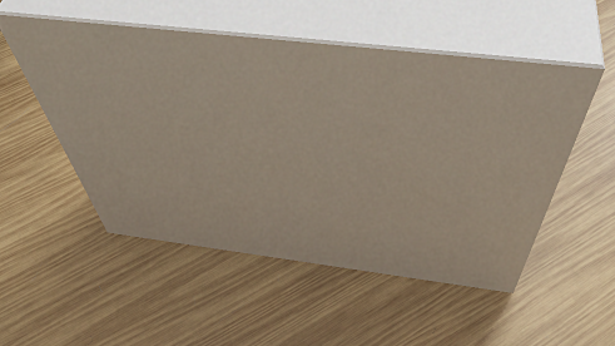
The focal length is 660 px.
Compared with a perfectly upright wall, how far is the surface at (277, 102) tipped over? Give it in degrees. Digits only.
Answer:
0
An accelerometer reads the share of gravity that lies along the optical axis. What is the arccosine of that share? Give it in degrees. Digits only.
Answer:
37
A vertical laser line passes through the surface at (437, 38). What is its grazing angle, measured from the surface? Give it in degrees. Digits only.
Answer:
90
